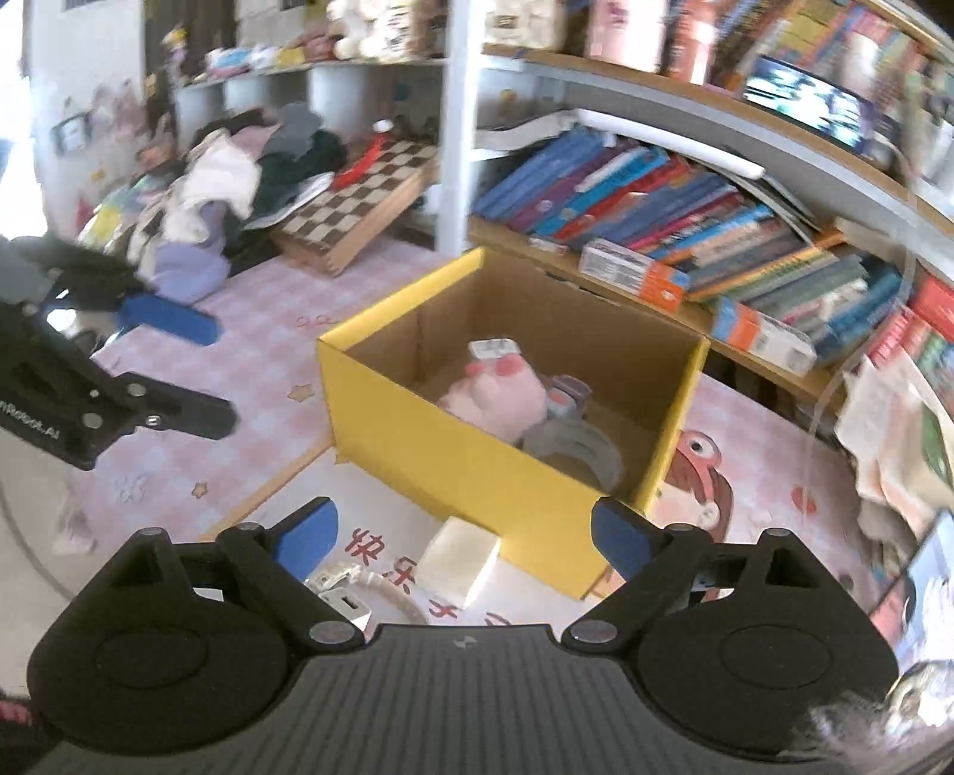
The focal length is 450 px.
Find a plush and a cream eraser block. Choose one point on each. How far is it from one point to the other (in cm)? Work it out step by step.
Plush: at (501, 396), depth: about 33.4 cm
Cream eraser block: at (458, 561), depth: about 27.9 cm
Gap across the image: about 11.2 cm
Depth gap = 33.4 - 27.9 = 5.5 cm
Straight-line distance = sqrt(gap across the image^2 + depth gap^2) = sqrt(11.2^2 + 5.5^2) = 12.5 cm
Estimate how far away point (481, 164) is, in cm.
60.6
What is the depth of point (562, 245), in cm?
61.4
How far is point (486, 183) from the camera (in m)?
0.649
